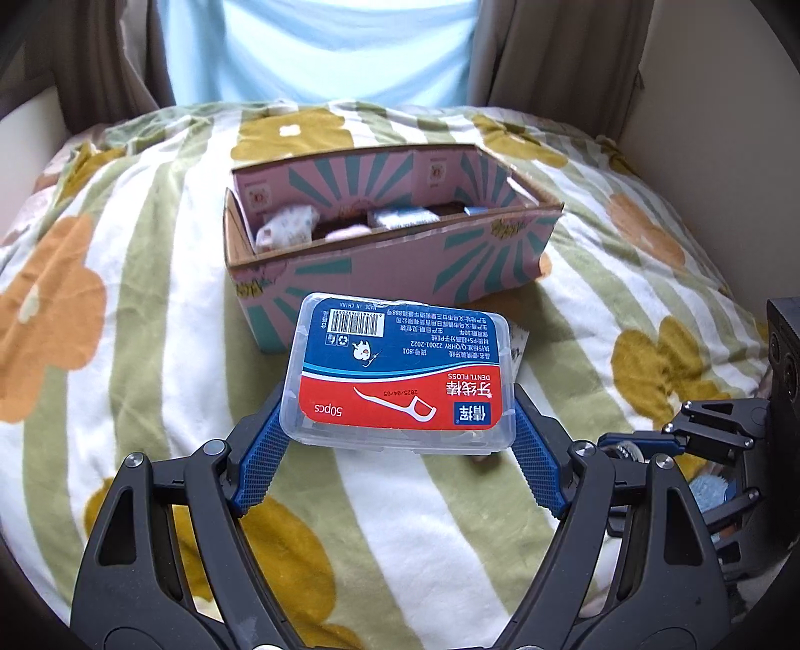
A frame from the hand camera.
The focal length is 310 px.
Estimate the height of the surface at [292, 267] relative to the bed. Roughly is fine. Roughly 9 centimeters
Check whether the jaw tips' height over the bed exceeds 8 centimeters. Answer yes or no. Yes
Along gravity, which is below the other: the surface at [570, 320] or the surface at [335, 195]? The surface at [570, 320]
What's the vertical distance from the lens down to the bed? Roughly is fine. Roughly 24 centimeters
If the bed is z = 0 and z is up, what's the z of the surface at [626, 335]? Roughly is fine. Roughly 2 centimeters
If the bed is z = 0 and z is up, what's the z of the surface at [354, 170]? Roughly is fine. Roughly 5 centimeters
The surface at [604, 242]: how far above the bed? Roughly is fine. Roughly 0 centimeters
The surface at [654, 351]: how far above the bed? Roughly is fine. Roughly 2 centimeters
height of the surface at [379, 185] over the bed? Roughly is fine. Roughly 3 centimeters
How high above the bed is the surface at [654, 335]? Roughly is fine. Roughly 2 centimeters
